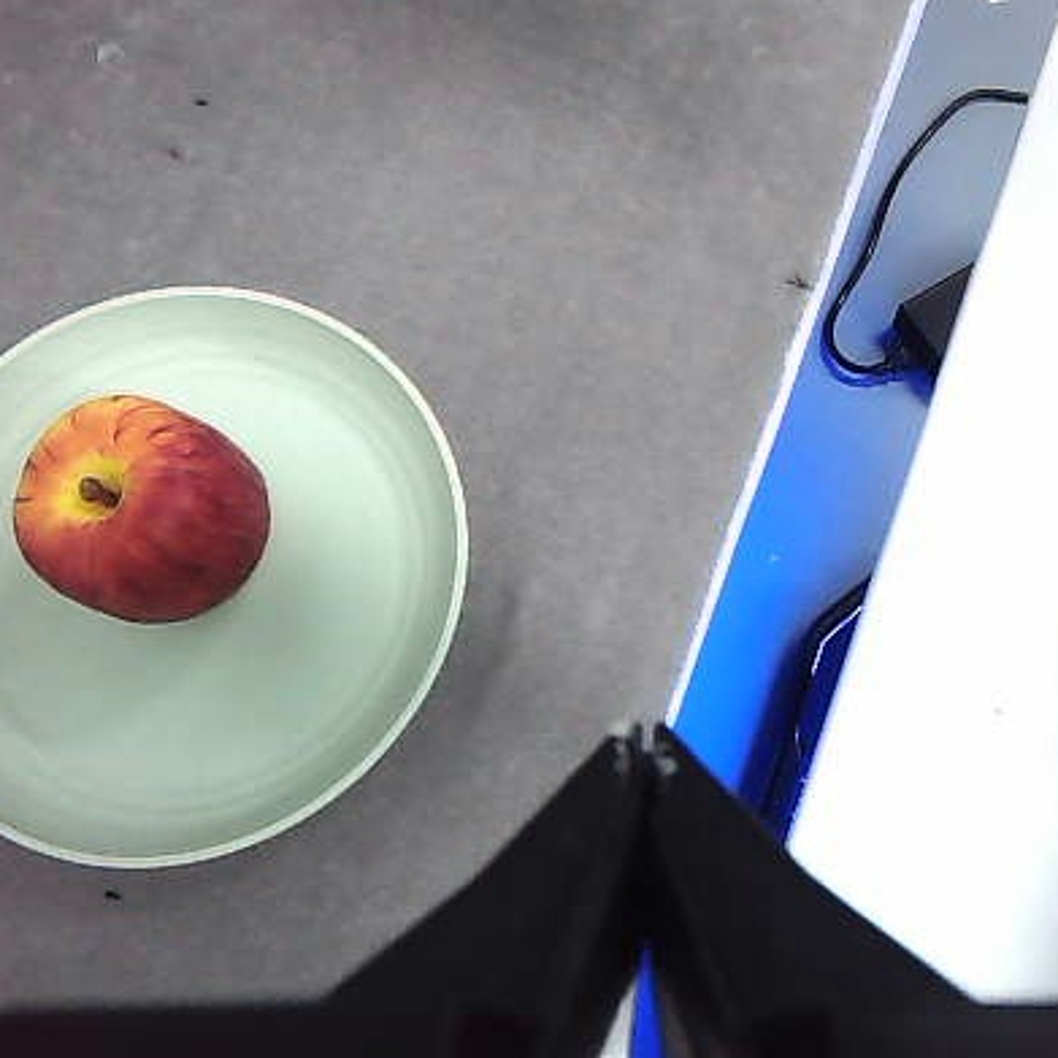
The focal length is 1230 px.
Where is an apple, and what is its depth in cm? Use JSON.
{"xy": [139, 501], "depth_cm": 36.0}
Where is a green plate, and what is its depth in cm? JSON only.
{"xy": [101, 740], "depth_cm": 41.9}
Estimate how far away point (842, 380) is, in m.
1.249
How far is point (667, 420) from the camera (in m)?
0.450
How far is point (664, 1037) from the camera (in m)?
0.113
